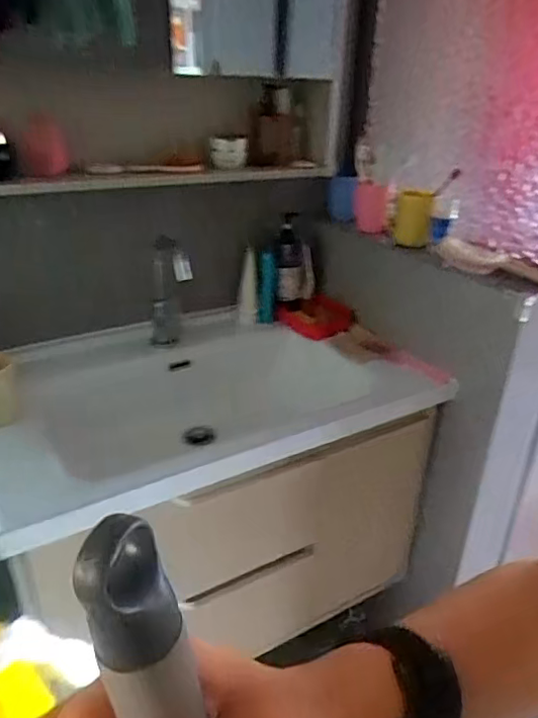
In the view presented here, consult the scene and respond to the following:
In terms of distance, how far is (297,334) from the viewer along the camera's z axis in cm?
128.5

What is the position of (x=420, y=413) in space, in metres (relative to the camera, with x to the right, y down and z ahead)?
(0.286, 0.102, 1.070)

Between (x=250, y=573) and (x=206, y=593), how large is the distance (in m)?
0.087

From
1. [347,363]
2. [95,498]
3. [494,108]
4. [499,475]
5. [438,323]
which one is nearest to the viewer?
[95,498]

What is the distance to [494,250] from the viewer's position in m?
1.074

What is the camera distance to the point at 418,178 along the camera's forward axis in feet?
3.800

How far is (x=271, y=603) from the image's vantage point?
1.089 m

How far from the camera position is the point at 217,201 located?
110.2 cm

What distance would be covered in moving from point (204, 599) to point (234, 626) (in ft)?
0.339

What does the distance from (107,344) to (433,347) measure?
0.786 m

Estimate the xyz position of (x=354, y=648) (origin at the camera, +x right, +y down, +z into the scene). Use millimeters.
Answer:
(40, 136, 267)

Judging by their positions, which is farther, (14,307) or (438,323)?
(438,323)

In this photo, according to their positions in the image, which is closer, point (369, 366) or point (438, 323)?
point (369, 366)

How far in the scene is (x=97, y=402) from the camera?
42.48 inches

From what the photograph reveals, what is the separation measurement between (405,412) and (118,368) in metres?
0.563

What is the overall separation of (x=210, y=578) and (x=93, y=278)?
0.621 m

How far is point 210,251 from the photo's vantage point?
117.8 cm

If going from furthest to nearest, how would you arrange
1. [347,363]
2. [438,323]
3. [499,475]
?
[438,323]
[347,363]
[499,475]

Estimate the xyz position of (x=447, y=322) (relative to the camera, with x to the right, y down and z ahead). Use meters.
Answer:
(0.441, -0.091, 1.399)

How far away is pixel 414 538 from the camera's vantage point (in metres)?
1.286

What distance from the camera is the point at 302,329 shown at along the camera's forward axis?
128.6cm

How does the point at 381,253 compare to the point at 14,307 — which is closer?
the point at 14,307

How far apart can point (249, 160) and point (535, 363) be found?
682 millimetres
